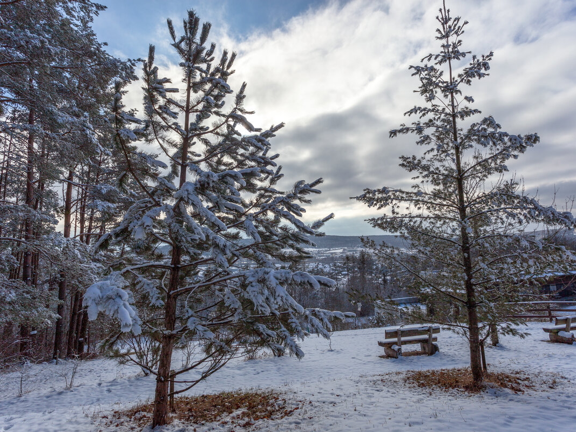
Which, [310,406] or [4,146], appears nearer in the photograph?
[310,406]

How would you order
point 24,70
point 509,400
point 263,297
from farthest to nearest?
point 24,70, point 509,400, point 263,297

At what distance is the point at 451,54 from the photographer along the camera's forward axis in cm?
712

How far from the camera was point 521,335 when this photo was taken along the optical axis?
592 cm

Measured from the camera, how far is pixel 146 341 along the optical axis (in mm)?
5940

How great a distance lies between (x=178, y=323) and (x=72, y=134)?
5.71 meters

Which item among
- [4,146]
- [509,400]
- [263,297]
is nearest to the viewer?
[263,297]

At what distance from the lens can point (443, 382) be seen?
694cm

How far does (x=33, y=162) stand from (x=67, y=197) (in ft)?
15.5

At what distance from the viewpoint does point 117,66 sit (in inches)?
318

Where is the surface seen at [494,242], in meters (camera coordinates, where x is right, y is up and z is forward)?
(4.45, -0.58, 6.13)

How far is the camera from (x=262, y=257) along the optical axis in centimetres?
452

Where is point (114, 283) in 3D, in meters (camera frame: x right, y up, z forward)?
(-1.96, -0.77, 3.20)

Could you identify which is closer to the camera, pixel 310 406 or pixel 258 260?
pixel 258 260

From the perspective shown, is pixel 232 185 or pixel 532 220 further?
pixel 532 220

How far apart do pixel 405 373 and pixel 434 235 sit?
4523 millimetres

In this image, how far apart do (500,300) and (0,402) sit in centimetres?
1253

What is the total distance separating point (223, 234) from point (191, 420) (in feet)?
12.0

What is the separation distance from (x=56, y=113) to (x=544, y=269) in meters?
11.0

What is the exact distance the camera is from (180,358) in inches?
499

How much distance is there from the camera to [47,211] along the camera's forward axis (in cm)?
1154

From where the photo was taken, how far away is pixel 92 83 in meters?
8.00

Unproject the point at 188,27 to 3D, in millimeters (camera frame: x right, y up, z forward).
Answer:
(-1915, 3625, 5463)
